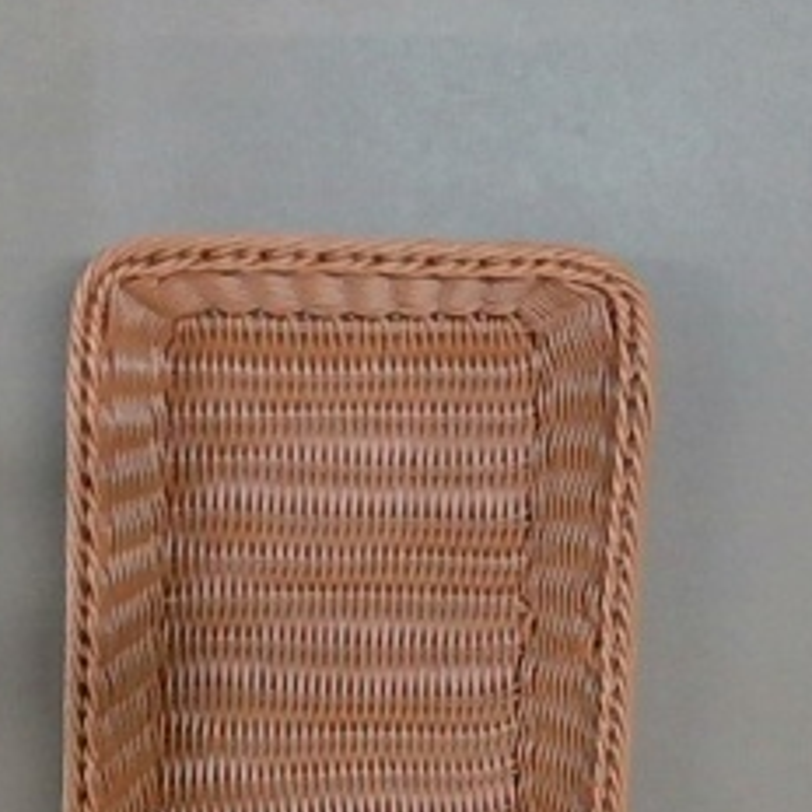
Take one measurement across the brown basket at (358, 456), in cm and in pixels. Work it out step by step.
True span ~ 24.0 cm
Edges: (71, 623), (631, 631)
Span in the image = sqrt((631 - 71)**2 + (631 - 623)**2) = 560 px
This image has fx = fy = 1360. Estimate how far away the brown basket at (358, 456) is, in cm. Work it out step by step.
Distance = focal length * true span / span in the image = 1360 * 24.0 / 560 = 58.3 cm
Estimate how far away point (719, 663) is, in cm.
64.7
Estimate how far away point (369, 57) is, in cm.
61.0
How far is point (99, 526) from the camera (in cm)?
57.8
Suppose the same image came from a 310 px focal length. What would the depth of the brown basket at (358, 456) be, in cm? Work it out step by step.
Distance = focal length * true span / span in the image = 310 * 24.0 / 560 = 13.3 cm
